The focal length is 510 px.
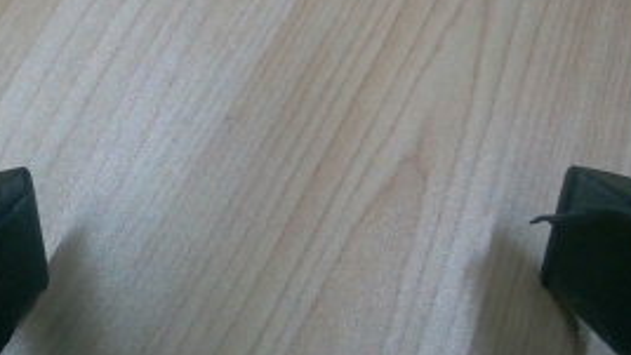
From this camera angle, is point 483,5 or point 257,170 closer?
point 257,170

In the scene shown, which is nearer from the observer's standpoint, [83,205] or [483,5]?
[83,205]

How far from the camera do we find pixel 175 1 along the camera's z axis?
4.69 inches

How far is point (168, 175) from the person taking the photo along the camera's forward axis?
10.0 centimetres

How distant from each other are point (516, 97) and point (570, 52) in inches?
0.75

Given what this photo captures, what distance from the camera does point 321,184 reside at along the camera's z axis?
0.339 ft

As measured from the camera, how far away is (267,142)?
10.6 centimetres

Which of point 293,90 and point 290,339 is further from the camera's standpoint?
point 293,90

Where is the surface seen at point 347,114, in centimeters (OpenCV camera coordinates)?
(0.6, -1.3, 11.1)

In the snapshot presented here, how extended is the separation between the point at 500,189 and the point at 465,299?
2.5 cm

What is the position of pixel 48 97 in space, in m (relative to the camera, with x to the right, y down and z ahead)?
(-0.058, -0.017, 0.105)

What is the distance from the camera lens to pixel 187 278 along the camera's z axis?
9.2cm

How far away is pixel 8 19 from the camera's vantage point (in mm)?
112

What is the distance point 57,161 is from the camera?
99 mm

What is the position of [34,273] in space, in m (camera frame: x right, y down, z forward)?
(-0.046, 0.016, 0.077)

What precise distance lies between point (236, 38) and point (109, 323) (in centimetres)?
6.7

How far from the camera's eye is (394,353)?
9.1 cm

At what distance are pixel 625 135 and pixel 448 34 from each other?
4.3 cm

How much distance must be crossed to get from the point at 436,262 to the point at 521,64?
0.170ft

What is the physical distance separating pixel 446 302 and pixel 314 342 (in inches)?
1.00

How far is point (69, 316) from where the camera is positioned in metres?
0.087
